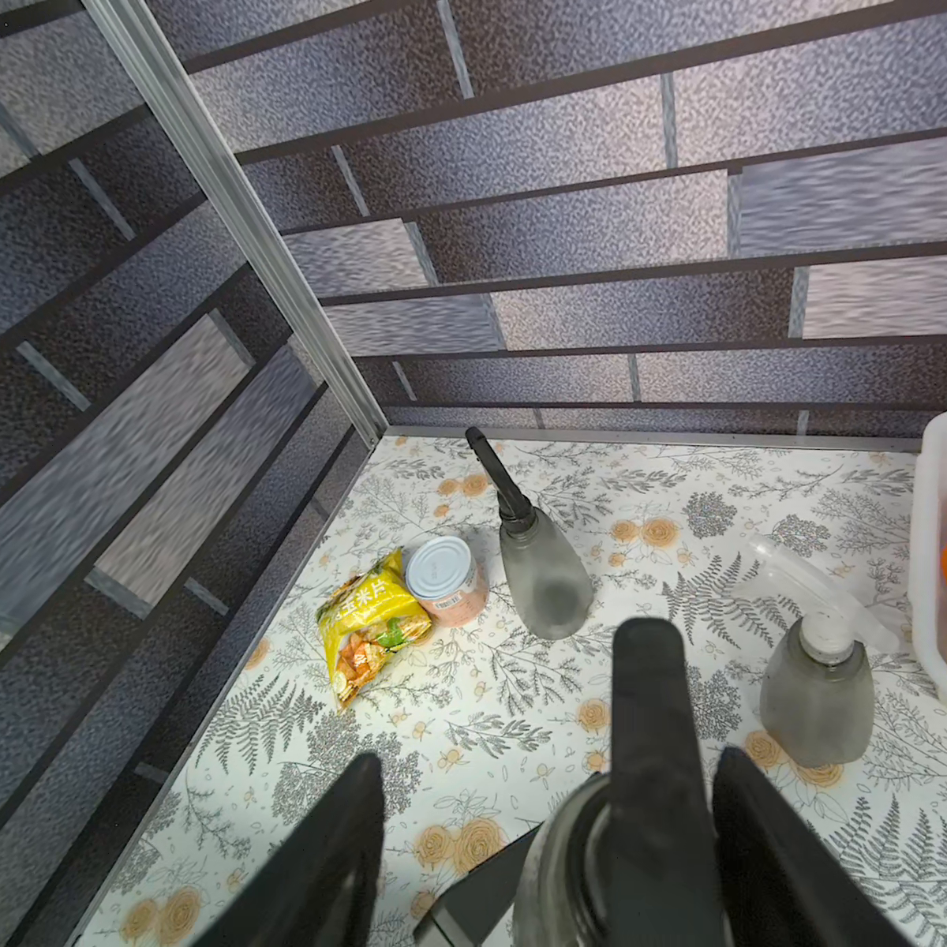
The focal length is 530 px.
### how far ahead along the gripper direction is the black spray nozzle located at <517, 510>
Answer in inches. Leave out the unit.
13.1

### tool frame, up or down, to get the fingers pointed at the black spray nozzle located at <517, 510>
down

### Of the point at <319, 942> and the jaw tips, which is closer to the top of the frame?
the jaw tips

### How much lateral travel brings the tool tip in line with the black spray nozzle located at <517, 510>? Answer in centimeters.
left: 2.5

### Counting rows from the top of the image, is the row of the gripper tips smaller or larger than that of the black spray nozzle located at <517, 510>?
larger

